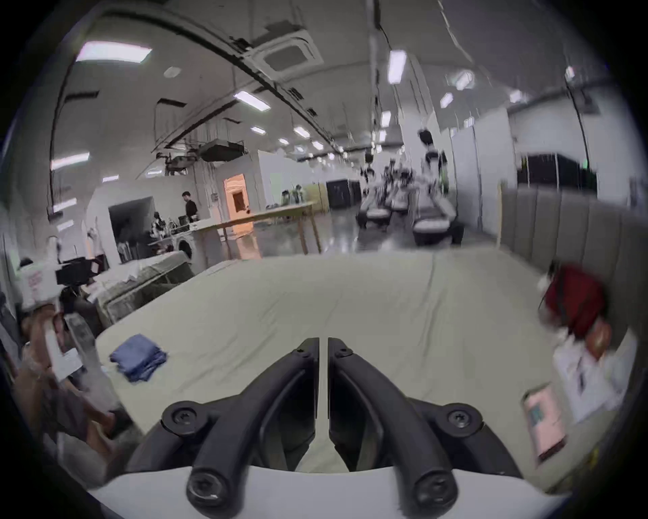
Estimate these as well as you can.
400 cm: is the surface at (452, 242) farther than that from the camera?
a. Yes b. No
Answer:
b
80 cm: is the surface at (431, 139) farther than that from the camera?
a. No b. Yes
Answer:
b
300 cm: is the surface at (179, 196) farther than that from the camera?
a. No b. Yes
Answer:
b
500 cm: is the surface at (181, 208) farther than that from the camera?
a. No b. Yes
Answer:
b
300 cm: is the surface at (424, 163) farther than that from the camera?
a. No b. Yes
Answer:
a
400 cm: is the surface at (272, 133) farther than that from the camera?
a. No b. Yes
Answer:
b
